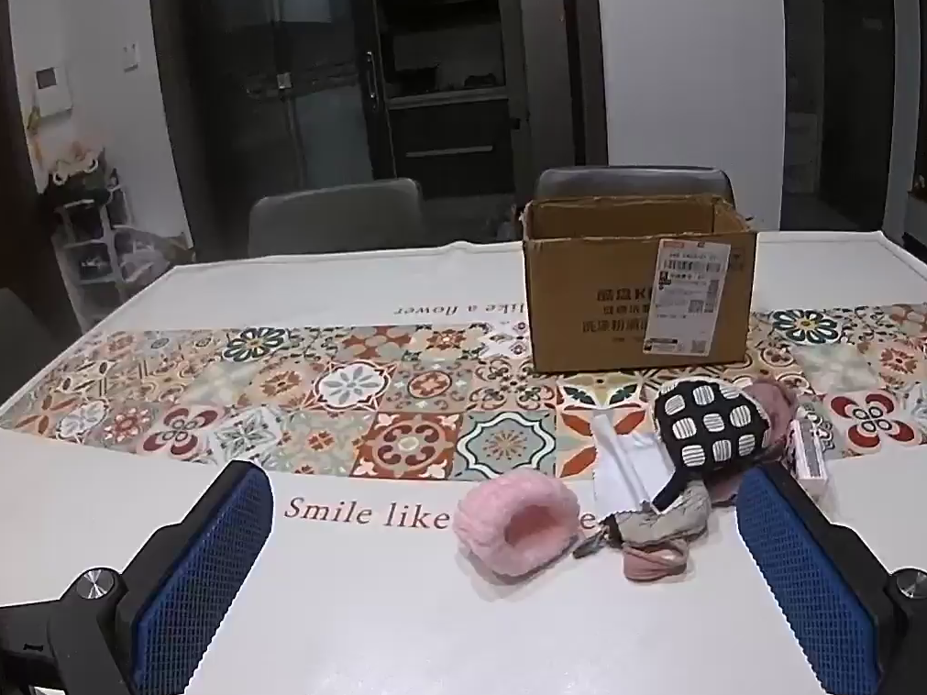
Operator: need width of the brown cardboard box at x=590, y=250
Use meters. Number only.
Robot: 0.232
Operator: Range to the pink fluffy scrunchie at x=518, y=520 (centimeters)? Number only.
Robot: 36.4
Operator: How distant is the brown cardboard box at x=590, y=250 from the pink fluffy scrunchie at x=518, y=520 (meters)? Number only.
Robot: 0.270
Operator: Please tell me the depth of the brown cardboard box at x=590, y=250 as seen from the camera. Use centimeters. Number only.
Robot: 53.3
